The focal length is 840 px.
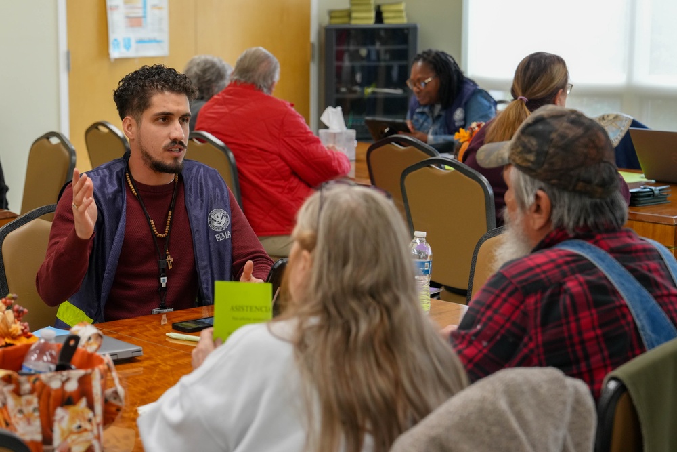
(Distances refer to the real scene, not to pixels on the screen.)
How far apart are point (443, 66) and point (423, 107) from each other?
0.34m

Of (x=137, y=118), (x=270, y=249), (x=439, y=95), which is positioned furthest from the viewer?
(x=439, y=95)

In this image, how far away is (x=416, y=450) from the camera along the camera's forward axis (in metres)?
0.95

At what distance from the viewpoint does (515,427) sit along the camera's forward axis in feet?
3.23

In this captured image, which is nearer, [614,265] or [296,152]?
[614,265]

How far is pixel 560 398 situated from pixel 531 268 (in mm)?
393

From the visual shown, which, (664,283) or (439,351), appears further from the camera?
(664,283)

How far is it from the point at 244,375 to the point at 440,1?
687cm

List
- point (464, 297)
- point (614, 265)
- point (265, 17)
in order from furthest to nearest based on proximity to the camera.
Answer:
point (265, 17) > point (464, 297) > point (614, 265)

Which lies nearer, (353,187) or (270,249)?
(353,187)

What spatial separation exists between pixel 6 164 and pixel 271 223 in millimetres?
2557

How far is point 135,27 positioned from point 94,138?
1682 millimetres

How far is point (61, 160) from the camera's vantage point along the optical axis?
4.24 m

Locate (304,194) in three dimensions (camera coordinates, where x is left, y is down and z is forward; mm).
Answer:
(173, -157, 4242)

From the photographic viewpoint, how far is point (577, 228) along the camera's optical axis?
1.48 metres

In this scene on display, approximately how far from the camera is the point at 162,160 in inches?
97.7

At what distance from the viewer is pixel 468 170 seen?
3205 mm

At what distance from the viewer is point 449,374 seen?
1.18 metres

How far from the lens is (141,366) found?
1781mm

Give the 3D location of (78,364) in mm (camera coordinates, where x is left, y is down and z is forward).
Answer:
(409, 219, 1322)

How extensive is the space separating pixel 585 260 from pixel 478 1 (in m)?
6.24

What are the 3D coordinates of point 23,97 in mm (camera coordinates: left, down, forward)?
(2154, -875, 5738)

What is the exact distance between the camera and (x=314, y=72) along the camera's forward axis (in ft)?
25.6
